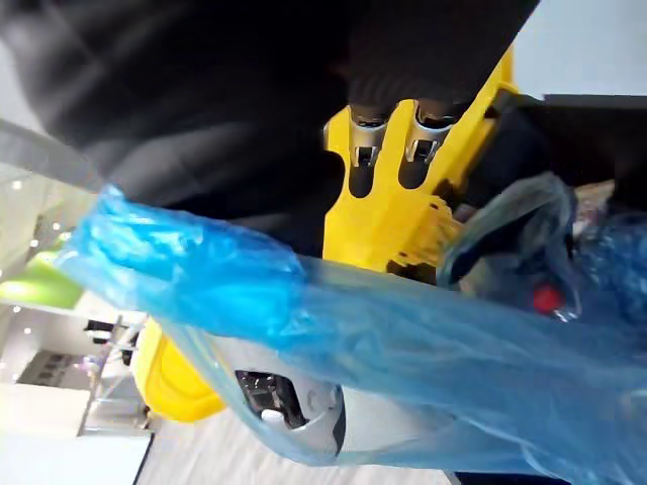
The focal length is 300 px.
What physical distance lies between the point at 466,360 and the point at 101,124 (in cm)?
11.6

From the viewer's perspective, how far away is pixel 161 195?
0.072m

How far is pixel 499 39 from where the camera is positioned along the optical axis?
56 millimetres

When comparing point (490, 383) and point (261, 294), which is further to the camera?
point (490, 383)

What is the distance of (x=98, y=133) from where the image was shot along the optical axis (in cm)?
6.0

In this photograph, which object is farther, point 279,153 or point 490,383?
point 490,383

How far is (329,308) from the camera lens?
79mm

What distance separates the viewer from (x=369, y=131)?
0.130 meters

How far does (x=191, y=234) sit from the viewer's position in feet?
0.223

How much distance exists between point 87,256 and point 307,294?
51 millimetres

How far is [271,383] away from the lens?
0.281 feet

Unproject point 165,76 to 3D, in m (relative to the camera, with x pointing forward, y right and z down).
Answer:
(0.048, -0.023, -0.028)

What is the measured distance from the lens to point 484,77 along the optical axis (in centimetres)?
6.7

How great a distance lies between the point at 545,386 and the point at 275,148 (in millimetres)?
121

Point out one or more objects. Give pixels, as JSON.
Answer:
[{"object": "blue bag", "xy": [404, 334]}]

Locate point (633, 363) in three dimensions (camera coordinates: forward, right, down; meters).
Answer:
(0.111, 0.119, 0.042)

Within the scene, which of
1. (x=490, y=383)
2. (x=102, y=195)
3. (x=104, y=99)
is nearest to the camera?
(x=104, y=99)
